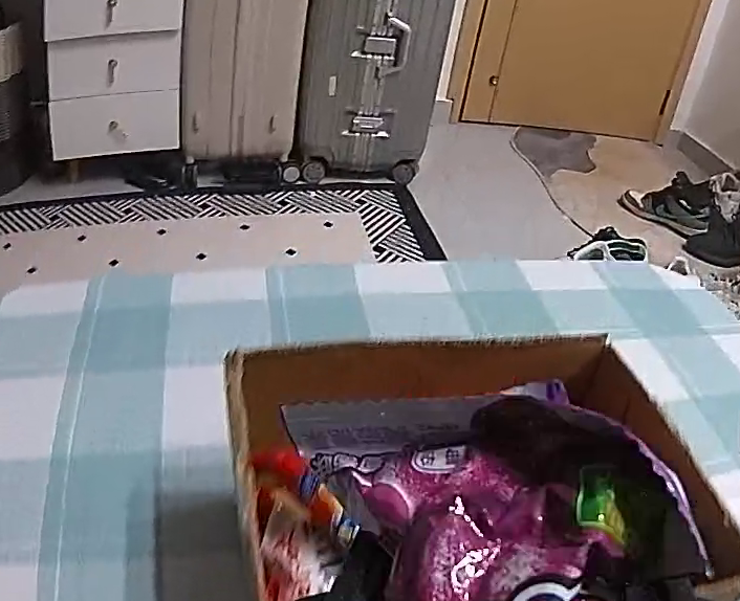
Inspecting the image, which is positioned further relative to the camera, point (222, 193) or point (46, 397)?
point (222, 193)

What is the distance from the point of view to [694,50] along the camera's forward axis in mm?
2204

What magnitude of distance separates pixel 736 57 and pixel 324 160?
163.0 centimetres

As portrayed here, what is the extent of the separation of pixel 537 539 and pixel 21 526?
33.5 centimetres

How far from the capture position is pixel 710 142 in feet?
7.35

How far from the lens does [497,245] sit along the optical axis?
1.53 meters

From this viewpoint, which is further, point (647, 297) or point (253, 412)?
point (647, 297)

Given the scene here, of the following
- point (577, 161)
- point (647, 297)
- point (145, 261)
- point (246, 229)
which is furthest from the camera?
point (577, 161)

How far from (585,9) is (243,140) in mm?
1302

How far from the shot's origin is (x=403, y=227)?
1.54 meters

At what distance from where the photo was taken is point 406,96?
1600 mm

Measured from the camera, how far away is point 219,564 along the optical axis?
314 millimetres

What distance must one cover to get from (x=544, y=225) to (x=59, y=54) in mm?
1323

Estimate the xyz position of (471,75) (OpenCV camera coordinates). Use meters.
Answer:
(0.321, -0.786, 2.139)

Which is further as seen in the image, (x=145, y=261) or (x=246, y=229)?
(x=246, y=229)

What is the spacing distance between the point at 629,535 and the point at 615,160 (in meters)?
2.27

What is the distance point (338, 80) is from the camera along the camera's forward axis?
154.3 centimetres

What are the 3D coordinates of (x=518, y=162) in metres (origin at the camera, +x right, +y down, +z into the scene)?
(0.456, -0.445, 1.989)

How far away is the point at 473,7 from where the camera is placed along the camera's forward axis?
198.9 cm

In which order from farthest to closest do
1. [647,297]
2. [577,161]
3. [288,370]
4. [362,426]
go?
[577,161] > [647,297] > [288,370] > [362,426]

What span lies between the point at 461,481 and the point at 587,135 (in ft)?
8.03

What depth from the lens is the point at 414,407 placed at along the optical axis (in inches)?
4.46

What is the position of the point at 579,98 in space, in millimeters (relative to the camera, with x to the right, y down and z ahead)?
(752, -779, 2269)
